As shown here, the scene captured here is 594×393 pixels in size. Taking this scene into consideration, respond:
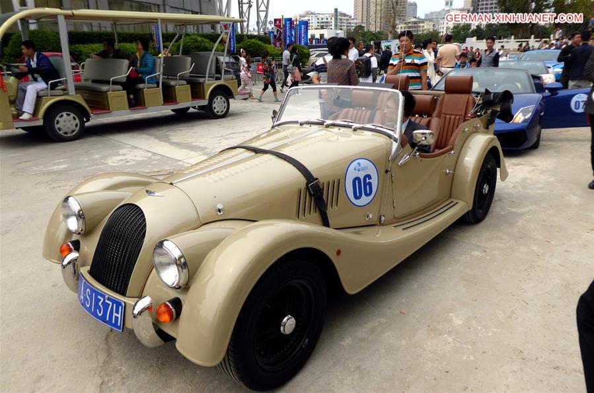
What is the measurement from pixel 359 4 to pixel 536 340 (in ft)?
257

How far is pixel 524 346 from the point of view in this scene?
258 centimetres

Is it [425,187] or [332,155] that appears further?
[425,187]

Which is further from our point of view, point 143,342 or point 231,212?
point 231,212

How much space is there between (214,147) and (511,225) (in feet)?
17.8

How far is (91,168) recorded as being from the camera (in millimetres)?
6688

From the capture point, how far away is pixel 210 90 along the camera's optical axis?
10.7 m

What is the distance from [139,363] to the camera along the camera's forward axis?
2.51 meters

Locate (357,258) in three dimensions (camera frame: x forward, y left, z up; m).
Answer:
(2.63, -0.39, -0.40)

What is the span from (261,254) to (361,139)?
1.56m

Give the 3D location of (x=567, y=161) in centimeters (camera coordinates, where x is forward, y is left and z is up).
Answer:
(652, -431, 55)

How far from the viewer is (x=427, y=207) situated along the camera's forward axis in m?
3.78

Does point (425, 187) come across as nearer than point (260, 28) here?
Yes

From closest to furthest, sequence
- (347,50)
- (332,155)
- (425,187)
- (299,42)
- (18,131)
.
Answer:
(332,155) → (425,187) → (347,50) → (18,131) → (299,42)

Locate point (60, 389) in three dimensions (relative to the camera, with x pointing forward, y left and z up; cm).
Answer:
(233, 134, -109)

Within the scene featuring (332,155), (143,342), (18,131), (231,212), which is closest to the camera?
(143,342)

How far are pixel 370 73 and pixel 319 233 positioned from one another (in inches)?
353

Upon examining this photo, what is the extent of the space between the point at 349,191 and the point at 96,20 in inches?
328

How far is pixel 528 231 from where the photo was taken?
4.21 m

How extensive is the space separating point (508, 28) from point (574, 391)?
183ft

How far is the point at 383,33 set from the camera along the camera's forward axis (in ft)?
239

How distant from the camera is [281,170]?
2.75 meters

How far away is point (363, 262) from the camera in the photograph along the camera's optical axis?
8.80 feet
